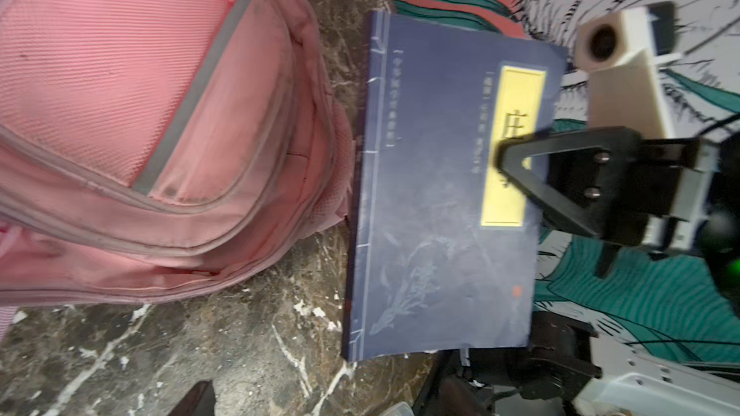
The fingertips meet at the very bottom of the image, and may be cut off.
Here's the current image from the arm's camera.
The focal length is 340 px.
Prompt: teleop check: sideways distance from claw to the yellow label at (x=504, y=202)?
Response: I'd say 4.6 in to the right.

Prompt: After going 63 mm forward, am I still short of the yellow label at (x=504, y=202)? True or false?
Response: True

